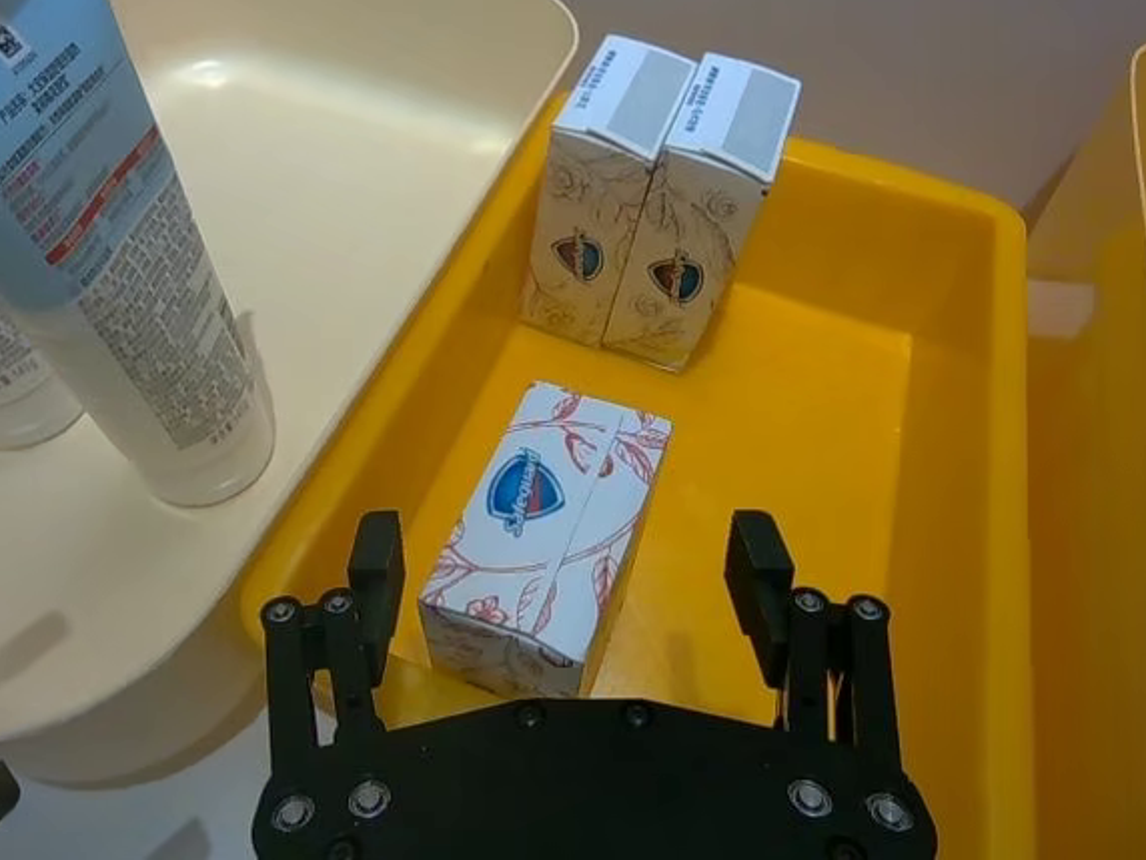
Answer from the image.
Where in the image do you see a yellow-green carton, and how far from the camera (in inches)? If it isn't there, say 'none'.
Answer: none
I want to know how far the small yellow tray at column 876, row 419 is from the camera. If it isn't there, say 'none'.
Answer: 12.1 inches
